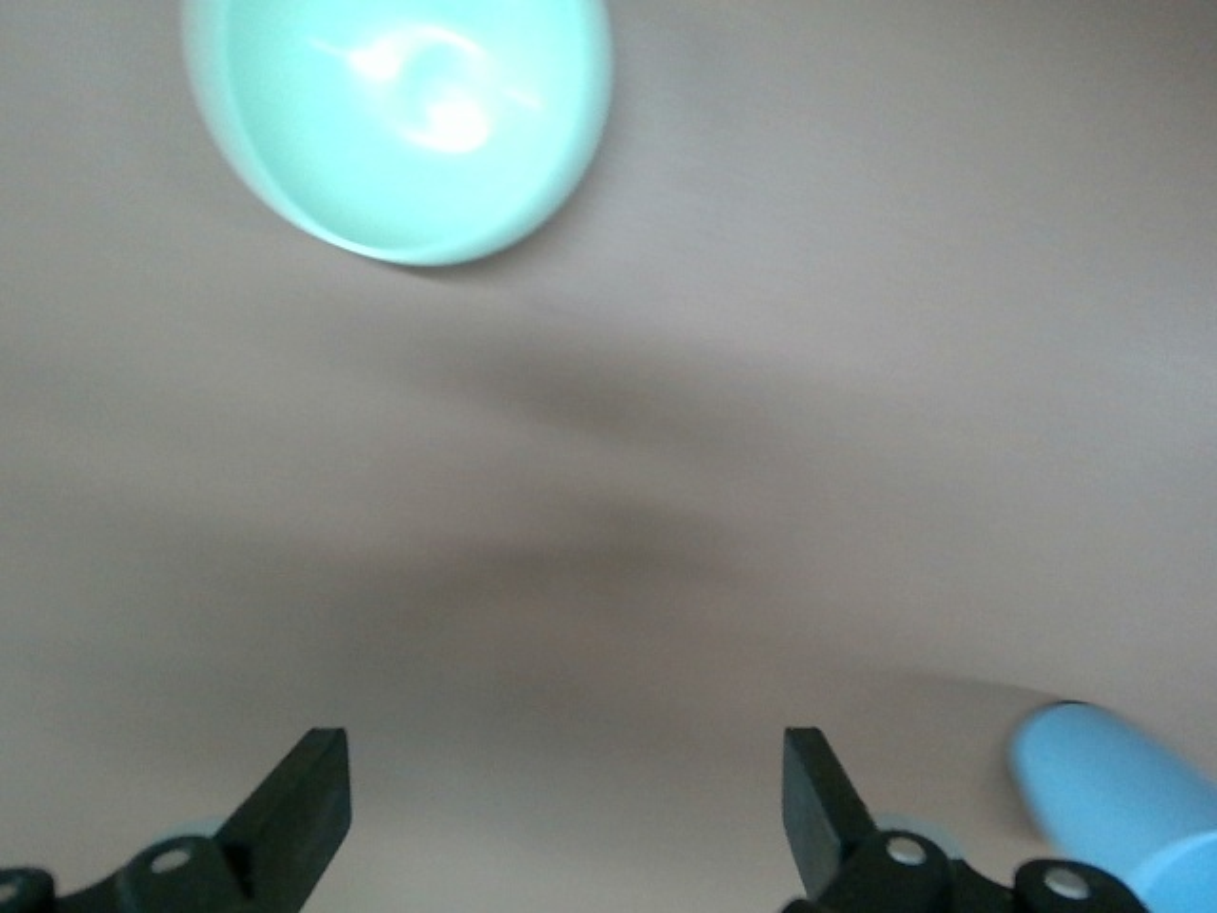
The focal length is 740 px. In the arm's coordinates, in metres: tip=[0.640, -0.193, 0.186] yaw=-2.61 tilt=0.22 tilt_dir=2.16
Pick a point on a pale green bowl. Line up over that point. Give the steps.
Pale green bowl: pixel (415, 132)
Spot straight below the gripper: (586, 476)
Offset right in the picture ≈ -0.065 m
Offset up in the picture ≈ 0.148 m
Picture right, in the arm's axes = (cos(yaw), sin(yaw)) = (cos(-2.61), sin(-2.61)) = (-0.862, -0.507)
Picture up, in the arm's axes = (-sin(yaw), cos(yaw)) = (0.507, -0.862)
Move = offset right × picture right + offset up × picture up = -0.065 × (-0.862, -0.507) + 0.148 × (0.507, -0.862) = (0.131, -0.095) m
Goal = tip + move = (0.640, -0.193) + (0.131, -0.095) = (0.771, -0.288) m
Distance to move = √(0.131² + (-0.095)²) = 0.162 m
Lined up before moving (within 0.02 m)? 0.162 ≥ 0.02, so no
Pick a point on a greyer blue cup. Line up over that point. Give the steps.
Greyer blue cup: pixel (1117, 799)
Spot straight below the gripper: (586, 476)
Offset right in the picture ≈ 0.230 m
Offset up in the picture ≈ -0.132 m
Picture right, in the arm's axes = (cos(yaw), sin(yaw)) = (cos(-2.61), sin(-2.61)) = (-0.862, -0.507)
Picture up, in the arm's axes = (-sin(yaw), cos(yaw)) = (0.507, -0.862)
Move = offset right × picture right + offset up × picture up = 0.230 × (-0.862, -0.507) + (-0.132) × (0.507, -0.862) = (-0.265, -0.003) m
Goal = tip + move = (0.640, -0.193) + (-0.265, -0.003) = (0.375, -0.196) m
Distance to move = √((-0.265)² + (-0.003)²) = 0.265 m
Lined up before moving (within 0.02 m)? 0.265 ≥ 0.02, so no
